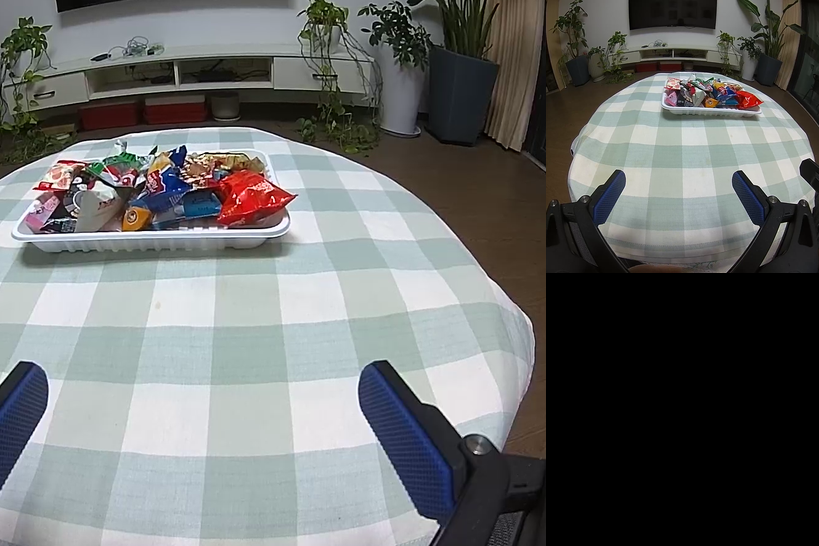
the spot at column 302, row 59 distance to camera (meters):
1.6
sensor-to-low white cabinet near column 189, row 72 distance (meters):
1.7
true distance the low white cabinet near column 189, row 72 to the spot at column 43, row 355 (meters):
1.9
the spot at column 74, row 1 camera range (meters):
1.4
